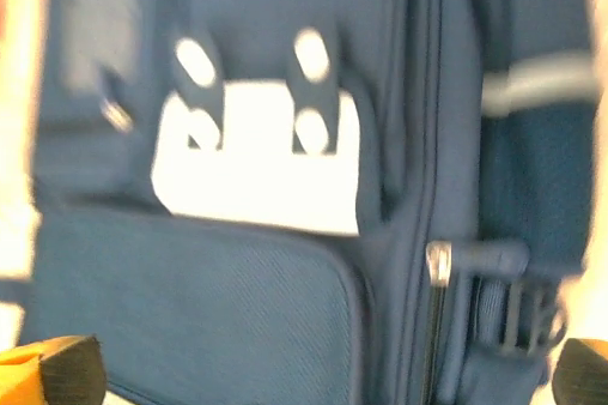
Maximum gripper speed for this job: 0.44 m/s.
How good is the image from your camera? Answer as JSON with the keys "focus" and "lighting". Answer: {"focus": "blurry", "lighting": "bright"}
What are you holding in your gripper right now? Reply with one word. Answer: Nothing
from the fingertips, is the zipper at (435, 301) under 20 centimeters away
Answer yes or no. Answer: Yes
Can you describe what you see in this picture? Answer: A blurry close-up shows a dark blue fabric bag with zippers, a front pocket, a white patch and a buckle on its right side, with orange and dark gripper tips at the lower corners.
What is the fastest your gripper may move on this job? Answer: My gripper may move at up to 0.44 m/s.
